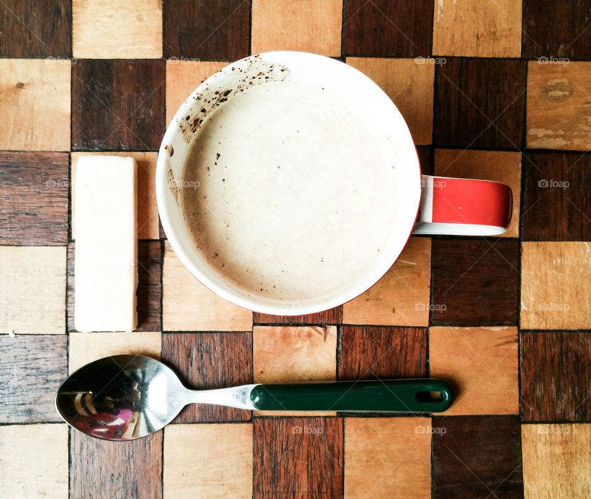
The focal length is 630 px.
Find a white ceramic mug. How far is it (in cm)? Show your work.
Location: (394, 135)
Endpoints: (160, 148), (510, 209)
Span in the image = sqrt((510 - 160)^2 + (209 - 148)^2) = 355 px
True span ≈ 11.3 cm
Depth = focal length * true span / span in the image = 630 * 11.3 / 355 = 20.1 cm
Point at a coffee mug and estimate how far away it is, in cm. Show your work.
Location: (303, 185)
Endpoints: (158, 165), (510, 212)
Span in the image = sqrt((510 - 158)^2 + (212 - 165)^2) = 355 px
True span ≈ 11.9 cm
Depth = focal length * true span / span in the image = 630 * 11.9 / 355 = 21.1 cm
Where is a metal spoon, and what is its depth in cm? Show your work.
Location: (163, 398)
Endpoints: (55, 398), (452, 395)
Span in the image = sqrt((452 - 55)^2 + (398 - 395)^2) = 397 px
True span ≈ 14.5 cm
Depth = focal length * true span / span in the image = 630 * 14.5 / 397 = 23.0 cm
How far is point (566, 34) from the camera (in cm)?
23.5
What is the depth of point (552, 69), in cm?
23.5
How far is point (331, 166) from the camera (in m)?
0.211
